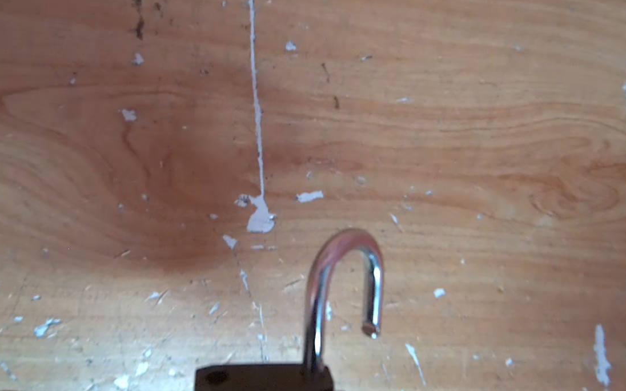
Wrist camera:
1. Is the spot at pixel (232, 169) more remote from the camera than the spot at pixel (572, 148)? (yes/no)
No
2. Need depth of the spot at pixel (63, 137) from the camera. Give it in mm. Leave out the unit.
121
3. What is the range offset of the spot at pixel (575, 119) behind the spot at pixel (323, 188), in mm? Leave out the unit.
34
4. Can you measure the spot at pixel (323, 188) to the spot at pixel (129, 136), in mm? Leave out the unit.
74
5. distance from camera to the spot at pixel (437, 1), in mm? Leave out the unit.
161
